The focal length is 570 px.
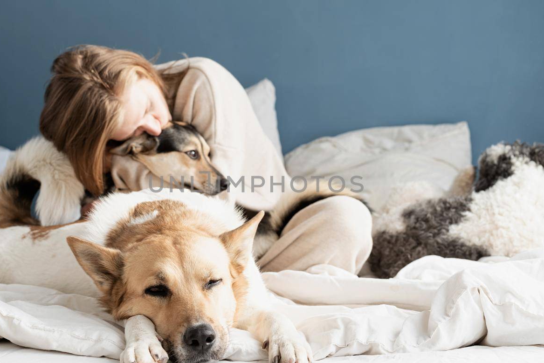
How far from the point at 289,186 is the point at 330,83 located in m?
0.95

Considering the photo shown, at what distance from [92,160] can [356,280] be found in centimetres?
92

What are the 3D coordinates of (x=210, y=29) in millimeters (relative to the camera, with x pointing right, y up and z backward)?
(-326, 799, -2986)

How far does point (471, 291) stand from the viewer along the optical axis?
1.16 meters

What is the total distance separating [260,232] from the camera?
1965mm

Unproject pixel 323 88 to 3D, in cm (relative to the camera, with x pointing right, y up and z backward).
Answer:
(26, 48, -295)

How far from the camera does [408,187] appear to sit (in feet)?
7.59

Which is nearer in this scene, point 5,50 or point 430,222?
point 430,222

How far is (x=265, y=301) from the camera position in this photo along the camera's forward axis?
1.33 m

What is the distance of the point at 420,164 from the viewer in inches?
97.9

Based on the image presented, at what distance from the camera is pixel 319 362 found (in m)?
1.07

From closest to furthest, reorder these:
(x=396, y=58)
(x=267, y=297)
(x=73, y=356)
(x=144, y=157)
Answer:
1. (x=73, y=356)
2. (x=267, y=297)
3. (x=144, y=157)
4. (x=396, y=58)

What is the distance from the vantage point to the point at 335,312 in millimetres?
1323

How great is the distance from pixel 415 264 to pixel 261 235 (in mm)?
535

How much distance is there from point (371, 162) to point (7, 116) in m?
2.01

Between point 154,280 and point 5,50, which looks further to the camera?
point 5,50

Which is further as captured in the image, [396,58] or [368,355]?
[396,58]

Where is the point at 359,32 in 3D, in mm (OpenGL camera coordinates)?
(440, 751, -2900)

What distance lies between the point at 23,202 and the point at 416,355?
4.29 feet

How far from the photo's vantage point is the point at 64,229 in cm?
153

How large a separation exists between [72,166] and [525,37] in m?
2.22

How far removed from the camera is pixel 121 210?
1.42 metres

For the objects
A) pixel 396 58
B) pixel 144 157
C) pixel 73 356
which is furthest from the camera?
pixel 396 58
